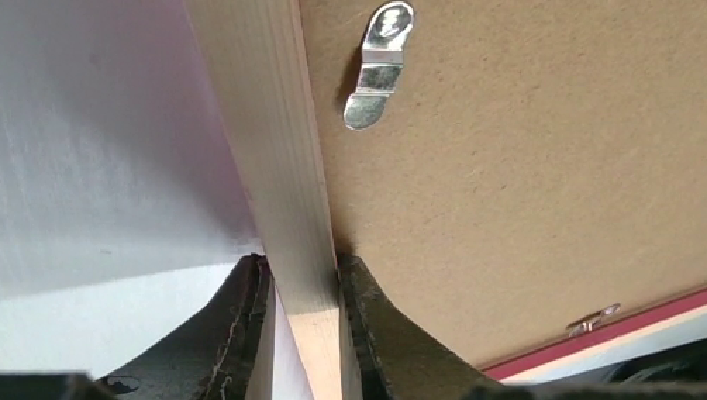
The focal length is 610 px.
**The spot at pixel 599,226 and the small silver turn clip at 379,62: which is further from the camera?**
the spot at pixel 599,226

**dist the spot at pixel 30,138 to the small silver turn clip at 379,62 (cm)?**
about 6.5 cm

**Estimate how far from the lens the spot at pixel 511,365 is. Report lengths in cm.**
about 28.3 cm

**Tell me how far into the scene the spot at pixel 500,17 sits, measured from the camera. Report lengths in cm.**
about 11.2 cm

**The spot at pixel 168,247 or the spot at pixel 258,197, farther from camera?**
the spot at pixel 168,247

**Please report the distance between the lens and the spot at pixel 703,78. Report lengths in cm.**
about 15.4 cm

